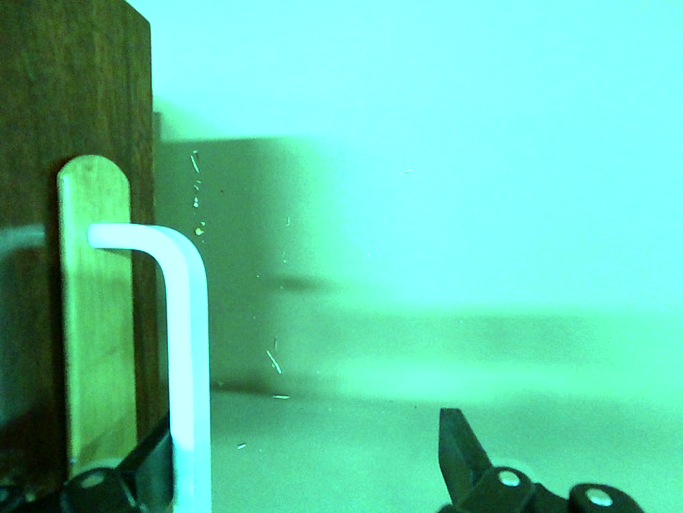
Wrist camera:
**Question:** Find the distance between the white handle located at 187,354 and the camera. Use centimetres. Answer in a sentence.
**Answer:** The white handle located at 187,354 sits about 12.4 centimeters away.

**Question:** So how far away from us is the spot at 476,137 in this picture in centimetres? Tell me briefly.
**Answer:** Somewhere near 24.0 centimeters.

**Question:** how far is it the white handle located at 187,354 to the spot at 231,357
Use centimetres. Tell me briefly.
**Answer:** Around 16.4 centimeters.

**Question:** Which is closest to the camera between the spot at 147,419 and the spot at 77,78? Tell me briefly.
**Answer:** Going with the spot at 77,78.

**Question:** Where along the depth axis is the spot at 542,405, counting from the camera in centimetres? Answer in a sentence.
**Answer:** The spot at 542,405 sits about 24.5 centimeters away.

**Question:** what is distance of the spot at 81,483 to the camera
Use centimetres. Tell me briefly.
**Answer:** Depth: 10.2 centimeters.

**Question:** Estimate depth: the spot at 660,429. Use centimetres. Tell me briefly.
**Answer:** Close to 23.4 centimeters.

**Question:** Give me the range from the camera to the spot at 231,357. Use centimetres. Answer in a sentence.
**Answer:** That's 28.1 centimeters.

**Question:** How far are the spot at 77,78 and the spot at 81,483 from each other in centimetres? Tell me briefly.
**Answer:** Somewhere around 12.6 centimeters.

